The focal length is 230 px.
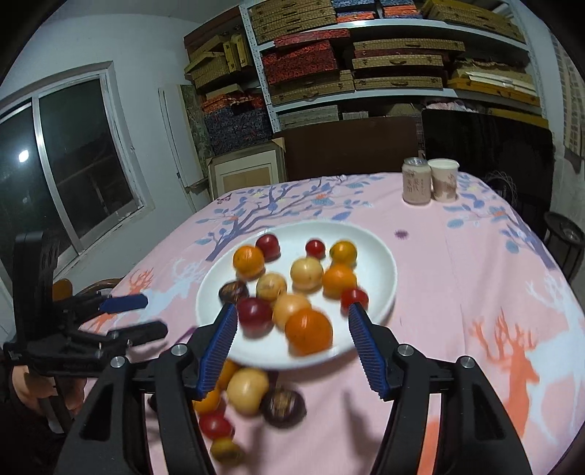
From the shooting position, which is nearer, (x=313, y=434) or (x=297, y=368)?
(x=313, y=434)

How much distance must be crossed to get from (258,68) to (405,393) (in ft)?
5.299

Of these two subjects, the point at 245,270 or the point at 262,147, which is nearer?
the point at 245,270

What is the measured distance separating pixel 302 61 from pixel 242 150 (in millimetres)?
726

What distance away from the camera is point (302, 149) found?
1.319 meters

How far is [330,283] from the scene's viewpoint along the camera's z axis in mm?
251

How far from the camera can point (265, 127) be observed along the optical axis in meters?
1.397

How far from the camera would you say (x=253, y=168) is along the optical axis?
143.0cm

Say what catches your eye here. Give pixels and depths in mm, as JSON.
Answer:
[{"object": "pink worktop", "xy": [457, 292], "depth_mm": 216}, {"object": "white plate", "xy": [380, 267], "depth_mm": 266}]

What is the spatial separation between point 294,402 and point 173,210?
1569mm

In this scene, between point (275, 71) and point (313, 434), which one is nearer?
point (313, 434)

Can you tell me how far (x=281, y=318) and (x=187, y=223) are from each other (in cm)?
50.5

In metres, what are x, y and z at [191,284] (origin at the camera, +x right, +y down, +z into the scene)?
(-0.178, 0.061, 0.361)

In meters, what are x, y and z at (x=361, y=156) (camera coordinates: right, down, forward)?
(0.398, -0.549, 1.213)

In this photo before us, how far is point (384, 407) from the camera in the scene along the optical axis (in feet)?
0.468

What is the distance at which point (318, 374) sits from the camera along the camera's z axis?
0.626 ft

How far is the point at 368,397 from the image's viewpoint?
0.514 feet

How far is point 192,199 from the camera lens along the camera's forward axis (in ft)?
5.101
